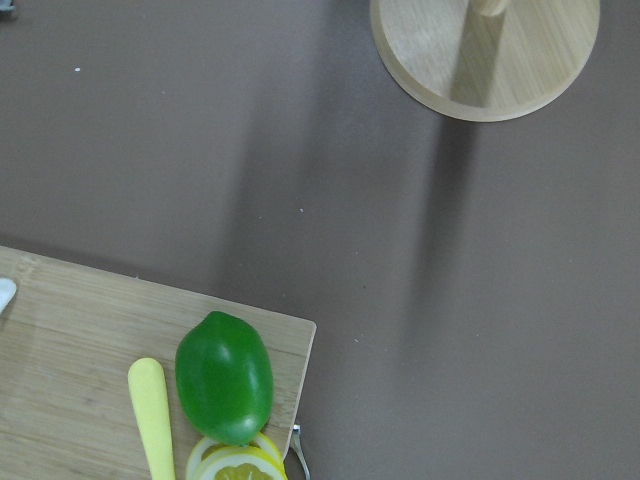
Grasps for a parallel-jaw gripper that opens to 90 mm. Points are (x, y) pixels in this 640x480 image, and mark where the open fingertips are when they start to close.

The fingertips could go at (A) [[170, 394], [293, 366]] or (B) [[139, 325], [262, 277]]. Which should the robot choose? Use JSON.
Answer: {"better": "A", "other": "slips"}

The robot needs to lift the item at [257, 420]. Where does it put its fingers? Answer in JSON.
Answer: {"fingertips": [[170, 383], [290, 360]]}

